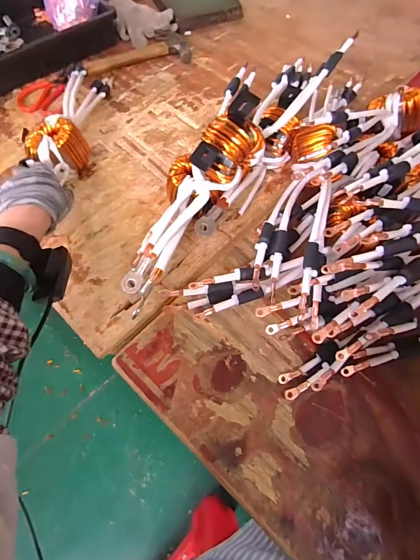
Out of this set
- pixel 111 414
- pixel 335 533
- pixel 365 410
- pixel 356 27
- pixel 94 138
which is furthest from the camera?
pixel 111 414

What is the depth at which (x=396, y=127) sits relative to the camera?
1.611 ft

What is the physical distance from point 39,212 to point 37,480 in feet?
3.080

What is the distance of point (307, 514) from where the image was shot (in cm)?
32.3

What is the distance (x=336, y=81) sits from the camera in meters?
0.632

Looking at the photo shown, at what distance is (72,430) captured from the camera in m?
1.008

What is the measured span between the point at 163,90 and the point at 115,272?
0.405m

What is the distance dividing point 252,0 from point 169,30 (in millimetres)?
255

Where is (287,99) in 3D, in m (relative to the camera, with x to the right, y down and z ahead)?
(0.113, -0.264, 0.464)

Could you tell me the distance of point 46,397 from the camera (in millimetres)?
1037

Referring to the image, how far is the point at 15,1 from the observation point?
714 mm

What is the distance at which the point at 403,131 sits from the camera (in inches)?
20.25

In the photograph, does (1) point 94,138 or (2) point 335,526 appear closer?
(2) point 335,526

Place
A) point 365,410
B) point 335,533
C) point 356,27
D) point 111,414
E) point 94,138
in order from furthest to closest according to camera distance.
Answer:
point 111,414
point 356,27
point 94,138
point 365,410
point 335,533

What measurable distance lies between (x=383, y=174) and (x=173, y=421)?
14.19 inches

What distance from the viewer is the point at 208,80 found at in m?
0.629

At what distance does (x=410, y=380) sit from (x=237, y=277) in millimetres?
250

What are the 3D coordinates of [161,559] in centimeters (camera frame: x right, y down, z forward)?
(-13.1, 75.9, 86.1)

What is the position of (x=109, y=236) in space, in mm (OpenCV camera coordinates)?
(-149, -65, 471)

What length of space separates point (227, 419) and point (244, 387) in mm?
41

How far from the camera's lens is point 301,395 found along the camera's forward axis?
0.372 meters

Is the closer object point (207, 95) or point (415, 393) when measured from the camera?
point (415, 393)

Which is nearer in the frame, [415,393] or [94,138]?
[415,393]
